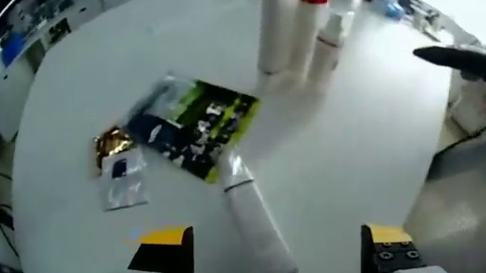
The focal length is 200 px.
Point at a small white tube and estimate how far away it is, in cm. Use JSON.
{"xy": [258, 230], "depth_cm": 14.1}
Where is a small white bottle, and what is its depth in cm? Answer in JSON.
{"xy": [332, 35], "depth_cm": 19.2}
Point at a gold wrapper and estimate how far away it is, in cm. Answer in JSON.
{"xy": [114, 141], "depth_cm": 19.4}
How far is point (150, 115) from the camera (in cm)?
21.9
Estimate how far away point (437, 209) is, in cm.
18.2
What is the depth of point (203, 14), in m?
0.407
